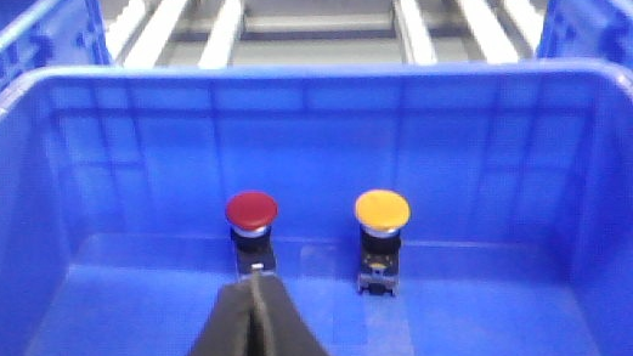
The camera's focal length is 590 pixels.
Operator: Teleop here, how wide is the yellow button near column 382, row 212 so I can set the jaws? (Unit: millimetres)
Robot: It's about 35 mm across.
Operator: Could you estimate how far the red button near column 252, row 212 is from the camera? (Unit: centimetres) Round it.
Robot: Roughly 40 cm from the viewpoint.
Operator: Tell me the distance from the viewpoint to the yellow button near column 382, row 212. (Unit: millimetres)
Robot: About 388 mm.
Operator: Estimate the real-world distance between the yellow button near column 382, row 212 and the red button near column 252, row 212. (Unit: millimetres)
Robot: Just about 85 mm.
